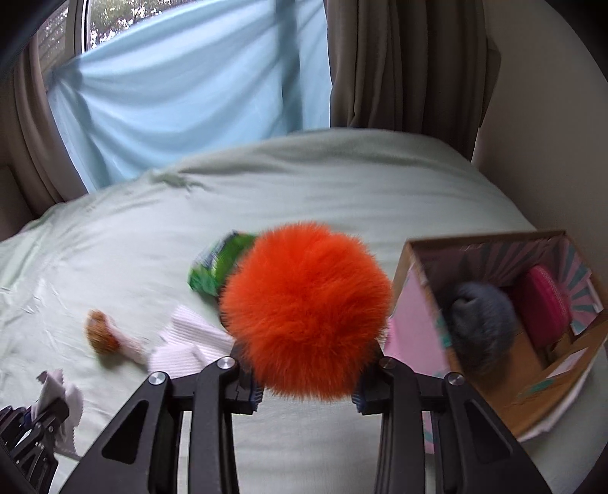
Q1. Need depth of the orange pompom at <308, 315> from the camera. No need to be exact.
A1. 66 mm.

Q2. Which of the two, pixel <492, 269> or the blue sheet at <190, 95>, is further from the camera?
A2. The blue sheet at <190, 95>.

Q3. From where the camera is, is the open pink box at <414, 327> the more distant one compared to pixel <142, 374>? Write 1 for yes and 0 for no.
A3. 0

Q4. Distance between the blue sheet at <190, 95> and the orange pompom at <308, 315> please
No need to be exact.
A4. 907 mm.

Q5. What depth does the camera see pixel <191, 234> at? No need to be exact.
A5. 357 mm.

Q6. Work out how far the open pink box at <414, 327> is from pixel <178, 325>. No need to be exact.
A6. 238 mm.

